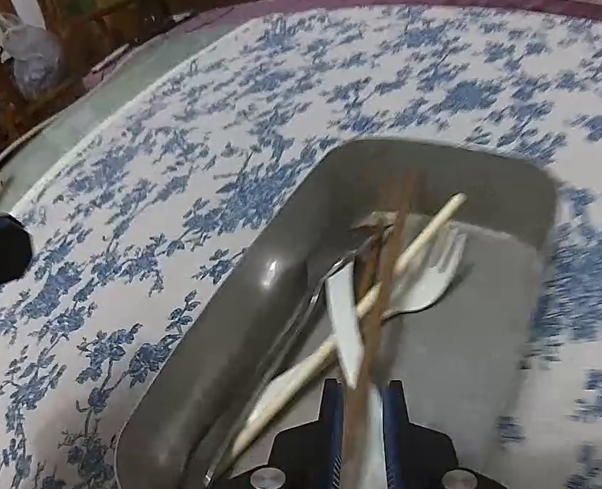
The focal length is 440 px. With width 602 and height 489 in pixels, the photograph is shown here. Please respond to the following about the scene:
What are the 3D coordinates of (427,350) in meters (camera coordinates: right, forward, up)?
(0.058, 0.192, -0.049)

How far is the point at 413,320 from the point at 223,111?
0.343m

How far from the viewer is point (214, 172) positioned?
1.189 feet

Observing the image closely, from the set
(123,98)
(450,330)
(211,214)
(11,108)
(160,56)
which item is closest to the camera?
(450,330)

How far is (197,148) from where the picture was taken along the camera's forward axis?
0.412m

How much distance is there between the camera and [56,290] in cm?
32.8

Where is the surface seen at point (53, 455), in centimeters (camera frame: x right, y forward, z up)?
(-15.6, 21.4, -12.1)

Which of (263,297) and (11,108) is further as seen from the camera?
(11,108)

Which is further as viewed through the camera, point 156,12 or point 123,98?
point 156,12

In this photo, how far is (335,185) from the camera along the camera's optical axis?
0.240m

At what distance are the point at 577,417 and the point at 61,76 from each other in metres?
1.984

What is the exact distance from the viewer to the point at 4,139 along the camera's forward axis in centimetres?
139.5

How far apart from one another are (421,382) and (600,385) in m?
0.083

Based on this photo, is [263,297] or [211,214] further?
[211,214]

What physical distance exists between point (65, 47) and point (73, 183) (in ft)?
4.835

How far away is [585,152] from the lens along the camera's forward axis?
25.5 cm

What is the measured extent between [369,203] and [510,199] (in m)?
0.085

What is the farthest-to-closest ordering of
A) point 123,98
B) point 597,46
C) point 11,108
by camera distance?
point 11,108
point 123,98
point 597,46

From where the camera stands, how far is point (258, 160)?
0.358 m

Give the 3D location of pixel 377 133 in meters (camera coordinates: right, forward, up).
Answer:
(0.058, 0.335, 0.088)

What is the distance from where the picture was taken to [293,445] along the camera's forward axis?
0.287ft

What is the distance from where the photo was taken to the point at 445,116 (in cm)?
32.9

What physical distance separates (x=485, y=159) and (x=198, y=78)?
0.484 m
